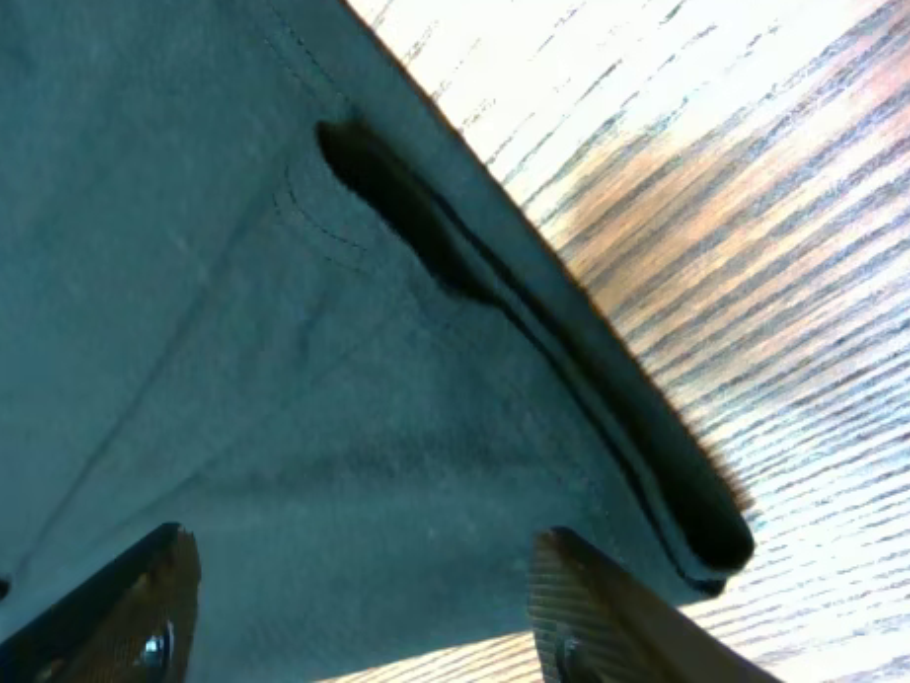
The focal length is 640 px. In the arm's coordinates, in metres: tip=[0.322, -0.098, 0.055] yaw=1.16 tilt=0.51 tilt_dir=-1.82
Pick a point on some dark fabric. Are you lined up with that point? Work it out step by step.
Dark fabric: pixel (101, 334)
Where the gripper would land: (498, 364)
Offset right in the image ≈ -0.136 m
Offset up in the image ≈ -0.031 m (as if seen from straight overhead; perspective puts the point's pixel above the landing spot)
Image right, in the arm's axes = (cos(yaw), sin(yaw)) = (cos(1.16), sin(1.16)) = (0.399, 0.917)
Image up, in the arm's axes = (-sin(yaw), cos(yaw)) = (-0.917, 0.399)
Move = offset right × image right + offset up × image up = -0.136 × (0.399, 0.917) + (-0.031) × (-0.917, 0.399) = (-0.026, -0.137) m
Target = tip + move = (0.322, -0.098) + (-0.026, -0.137) = (0.296, -0.235) m
Distance to move = √((-0.026)² + (-0.137)²) = 0.139 m
Lined up (within 0.02 m)? 0.139 ≥ 0.02, so no
